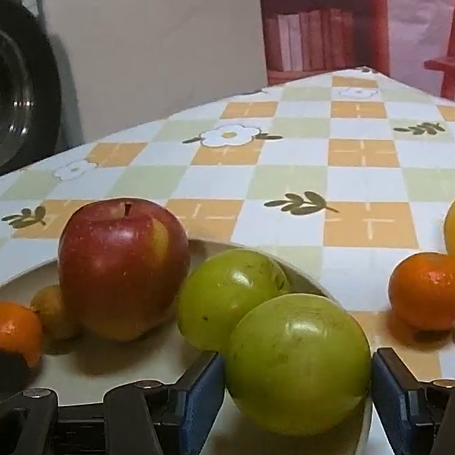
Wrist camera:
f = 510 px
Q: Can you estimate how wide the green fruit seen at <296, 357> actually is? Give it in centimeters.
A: approx. 3.9 cm
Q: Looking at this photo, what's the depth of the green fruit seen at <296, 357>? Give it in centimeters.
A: approx. 12.9 cm
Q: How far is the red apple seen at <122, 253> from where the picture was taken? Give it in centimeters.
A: approx. 19.2 cm
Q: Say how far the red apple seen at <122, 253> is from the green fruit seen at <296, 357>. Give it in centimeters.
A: approx. 9.7 cm
